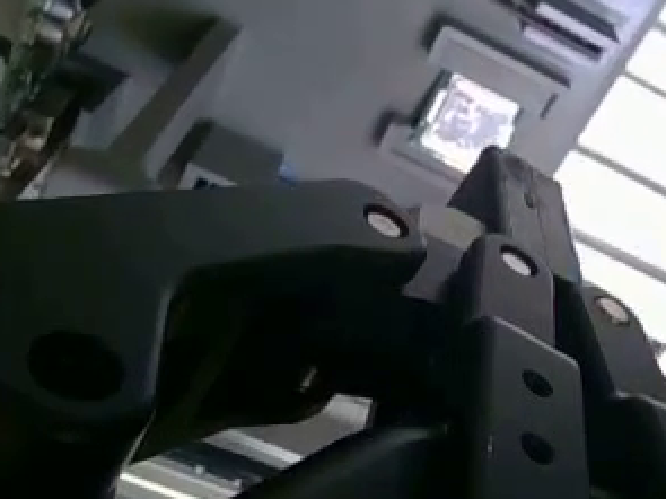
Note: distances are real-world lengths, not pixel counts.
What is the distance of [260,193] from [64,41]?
232mm

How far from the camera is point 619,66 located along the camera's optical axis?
34.7cm

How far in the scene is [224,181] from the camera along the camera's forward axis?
14.25 inches

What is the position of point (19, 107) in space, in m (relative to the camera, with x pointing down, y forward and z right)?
(-0.050, 0.328, -0.107)

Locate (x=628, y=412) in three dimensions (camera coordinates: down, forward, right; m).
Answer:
(0.018, 0.095, 0.032)

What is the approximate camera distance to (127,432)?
0.073m

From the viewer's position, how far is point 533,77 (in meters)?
0.345

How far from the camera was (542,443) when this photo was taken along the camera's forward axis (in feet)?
0.268

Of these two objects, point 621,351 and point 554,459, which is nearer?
point 554,459

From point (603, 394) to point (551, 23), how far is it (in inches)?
10.24

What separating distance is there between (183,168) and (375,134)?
8.0 centimetres

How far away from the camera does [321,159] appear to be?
390 mm

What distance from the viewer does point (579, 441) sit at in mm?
84

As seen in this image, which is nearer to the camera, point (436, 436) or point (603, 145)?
point (436, 436)

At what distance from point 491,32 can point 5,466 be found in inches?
12.00

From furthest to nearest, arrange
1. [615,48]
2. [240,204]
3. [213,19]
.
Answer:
[213,19]
[615,48]
[240,204]

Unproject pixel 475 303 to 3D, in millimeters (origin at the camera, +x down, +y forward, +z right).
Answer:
(6, 103, 17)

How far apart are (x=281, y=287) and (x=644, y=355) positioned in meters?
0.048

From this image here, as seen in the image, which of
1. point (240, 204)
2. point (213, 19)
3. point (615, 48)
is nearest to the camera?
point (240, 204)

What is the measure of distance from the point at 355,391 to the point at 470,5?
260mm

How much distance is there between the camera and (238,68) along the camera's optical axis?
37.4 centimetres

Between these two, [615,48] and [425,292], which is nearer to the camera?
[425,292]

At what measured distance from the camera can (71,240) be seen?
0.287 feet
